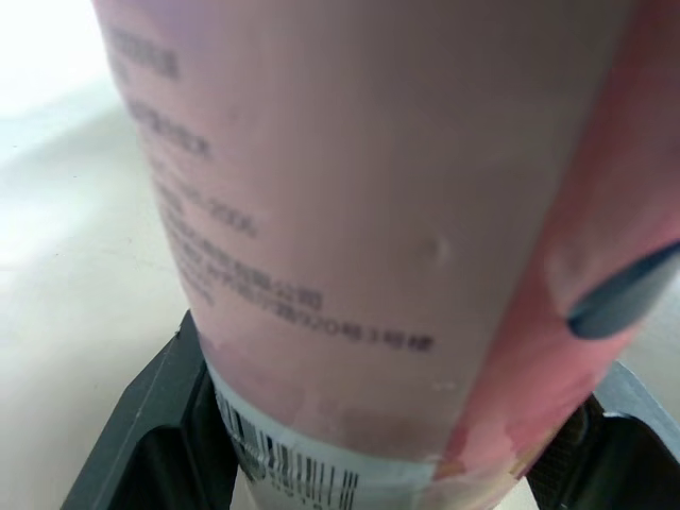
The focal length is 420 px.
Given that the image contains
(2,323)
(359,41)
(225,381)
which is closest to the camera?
(359,41)

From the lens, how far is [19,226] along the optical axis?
5.43 inches

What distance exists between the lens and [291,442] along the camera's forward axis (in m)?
0.056

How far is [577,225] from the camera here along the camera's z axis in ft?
0.149

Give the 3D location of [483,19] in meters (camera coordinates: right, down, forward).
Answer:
(0.012, -0.019, 0.034)

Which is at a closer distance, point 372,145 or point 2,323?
point 372,145

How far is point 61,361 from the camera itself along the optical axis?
0.102 m

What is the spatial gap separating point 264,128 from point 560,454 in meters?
0.067

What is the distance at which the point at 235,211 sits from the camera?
46mm

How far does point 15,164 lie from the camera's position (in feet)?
0.541

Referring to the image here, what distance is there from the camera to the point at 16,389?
0.313ft

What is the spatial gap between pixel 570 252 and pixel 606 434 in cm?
3.3

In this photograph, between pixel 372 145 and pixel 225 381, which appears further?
pixel 225 381

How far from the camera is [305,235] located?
44 millimetres

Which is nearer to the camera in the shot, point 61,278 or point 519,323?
point 519,323

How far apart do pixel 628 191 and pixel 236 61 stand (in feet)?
0.143

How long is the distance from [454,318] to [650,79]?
3.0 centimetres

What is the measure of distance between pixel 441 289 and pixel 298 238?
0.053ft

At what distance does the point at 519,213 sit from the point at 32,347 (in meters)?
0.118

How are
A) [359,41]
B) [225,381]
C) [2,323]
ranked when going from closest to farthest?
[359,41] → [225,381] → [2,323]

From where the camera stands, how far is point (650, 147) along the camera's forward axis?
0.043 m

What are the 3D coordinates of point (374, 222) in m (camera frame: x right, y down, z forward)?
(0.003, -0.003, 0.042)

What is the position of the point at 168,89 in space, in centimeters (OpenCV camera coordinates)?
(-1.9, -1.8, 4.5)
